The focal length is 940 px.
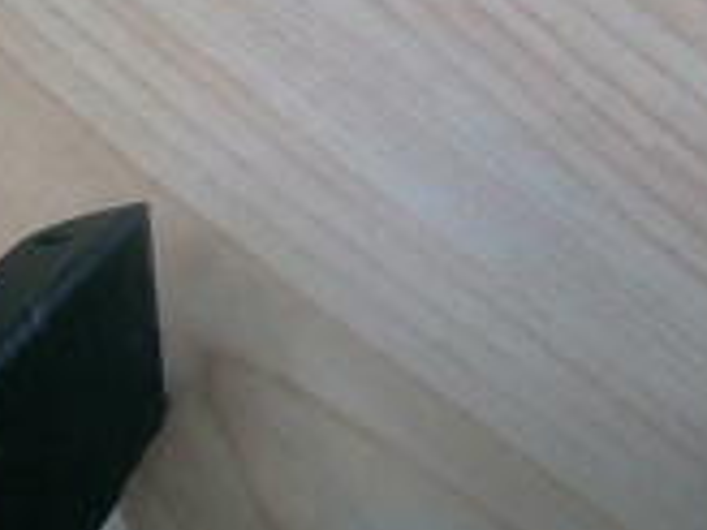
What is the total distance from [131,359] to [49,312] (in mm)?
14

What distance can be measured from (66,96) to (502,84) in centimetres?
5.6

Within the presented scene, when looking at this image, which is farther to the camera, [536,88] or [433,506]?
[536,88]

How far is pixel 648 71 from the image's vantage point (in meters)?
0.117

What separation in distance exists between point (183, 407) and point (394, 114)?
0.044 m

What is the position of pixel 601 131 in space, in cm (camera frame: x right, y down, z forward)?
(3.1, -1.7, 11.4)

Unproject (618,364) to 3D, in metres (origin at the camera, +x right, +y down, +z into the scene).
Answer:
(0.029, 0.011, 0.101)

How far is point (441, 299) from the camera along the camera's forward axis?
0.348ft

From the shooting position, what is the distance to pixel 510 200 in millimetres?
111

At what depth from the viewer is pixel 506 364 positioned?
10.2 cm

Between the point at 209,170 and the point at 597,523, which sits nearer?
the point at 597,523

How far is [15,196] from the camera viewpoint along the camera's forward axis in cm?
11.7

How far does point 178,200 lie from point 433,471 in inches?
1.75

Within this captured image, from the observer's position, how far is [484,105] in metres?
0.117

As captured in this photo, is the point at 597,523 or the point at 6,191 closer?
the point at 597,523

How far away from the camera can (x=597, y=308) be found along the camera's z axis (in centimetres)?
10.4

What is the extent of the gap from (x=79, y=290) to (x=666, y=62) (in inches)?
3.13

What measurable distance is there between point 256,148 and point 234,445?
37 millimetres

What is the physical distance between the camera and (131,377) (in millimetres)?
85

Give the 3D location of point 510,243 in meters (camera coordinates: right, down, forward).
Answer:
(0.018, -0.003, 0.108)

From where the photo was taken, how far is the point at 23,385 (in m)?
0.068
